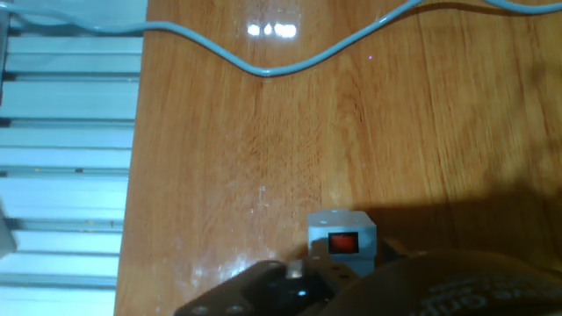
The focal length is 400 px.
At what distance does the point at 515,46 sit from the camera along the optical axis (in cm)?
35.5

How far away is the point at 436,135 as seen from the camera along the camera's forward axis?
0.340m

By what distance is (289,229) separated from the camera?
0.327 m

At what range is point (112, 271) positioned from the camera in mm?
327

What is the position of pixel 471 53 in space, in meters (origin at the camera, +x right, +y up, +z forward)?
(0.164, 0.095, 0.355)

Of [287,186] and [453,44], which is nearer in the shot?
[287,186]

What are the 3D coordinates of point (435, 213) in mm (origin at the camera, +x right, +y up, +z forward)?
(121, -44, 326)

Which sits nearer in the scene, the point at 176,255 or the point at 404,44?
the point at 176,255

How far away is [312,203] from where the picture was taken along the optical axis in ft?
1.088

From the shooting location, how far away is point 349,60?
1.177 ft

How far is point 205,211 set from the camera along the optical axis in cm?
33.3

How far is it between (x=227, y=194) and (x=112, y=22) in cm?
20.0

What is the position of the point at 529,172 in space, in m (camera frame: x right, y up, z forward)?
(0.201, -0.011, 0.330)

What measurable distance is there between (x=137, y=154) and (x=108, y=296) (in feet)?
0.387

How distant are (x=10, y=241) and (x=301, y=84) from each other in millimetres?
280

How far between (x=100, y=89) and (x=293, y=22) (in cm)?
18.8

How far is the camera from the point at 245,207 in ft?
1.093

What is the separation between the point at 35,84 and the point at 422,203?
0.362 metres

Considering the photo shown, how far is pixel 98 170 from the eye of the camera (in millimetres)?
348

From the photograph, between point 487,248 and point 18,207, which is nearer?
point 487,248

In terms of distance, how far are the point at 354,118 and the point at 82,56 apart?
0.257 metres
